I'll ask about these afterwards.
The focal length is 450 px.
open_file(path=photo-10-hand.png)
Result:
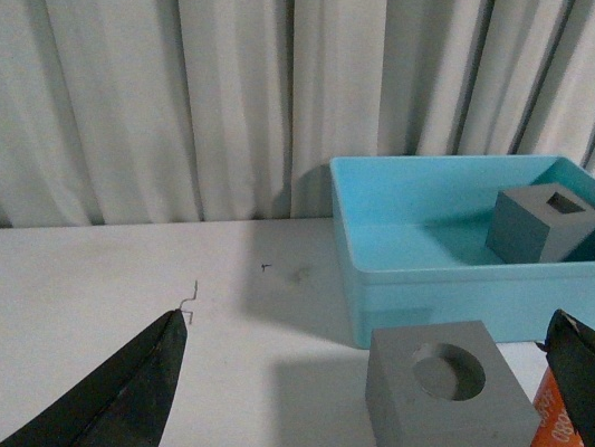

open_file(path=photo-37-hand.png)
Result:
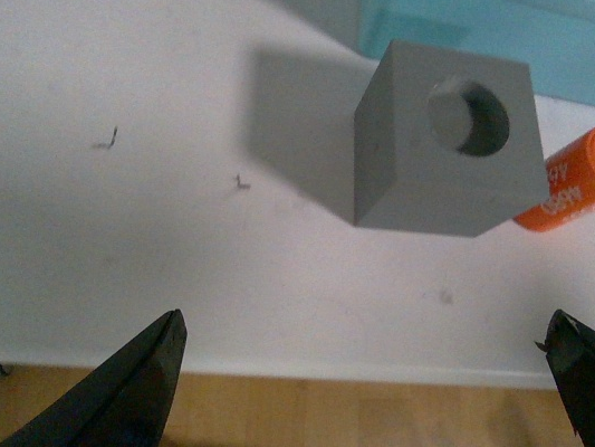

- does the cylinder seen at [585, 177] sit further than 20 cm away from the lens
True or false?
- True
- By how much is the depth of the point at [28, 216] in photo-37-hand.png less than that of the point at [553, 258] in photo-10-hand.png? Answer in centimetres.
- 21.7 cm
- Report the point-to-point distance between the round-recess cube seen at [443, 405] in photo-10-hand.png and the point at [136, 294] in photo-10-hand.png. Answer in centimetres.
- Around 35.5 cm
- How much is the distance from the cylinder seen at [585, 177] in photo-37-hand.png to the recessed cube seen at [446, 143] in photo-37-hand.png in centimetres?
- Around 8.8 cm
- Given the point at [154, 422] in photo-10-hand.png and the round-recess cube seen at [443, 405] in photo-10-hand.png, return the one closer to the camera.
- The point at [154, 422] in photo-10-hand.png
